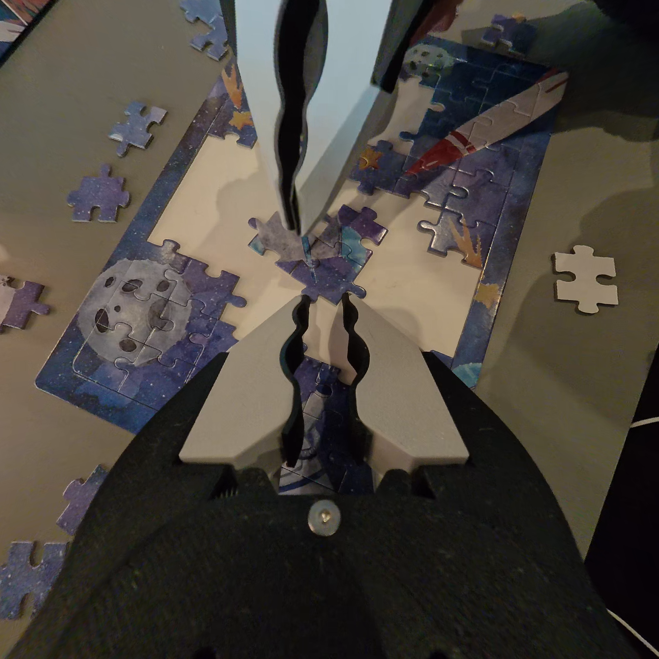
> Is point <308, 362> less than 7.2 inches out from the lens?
yes
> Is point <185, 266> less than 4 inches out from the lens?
no
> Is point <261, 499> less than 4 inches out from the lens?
yes
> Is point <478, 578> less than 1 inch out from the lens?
no
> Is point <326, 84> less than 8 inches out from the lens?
yes
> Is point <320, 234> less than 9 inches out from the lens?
yes
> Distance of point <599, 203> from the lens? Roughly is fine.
6 inches
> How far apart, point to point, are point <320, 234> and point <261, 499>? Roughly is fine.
6 inches
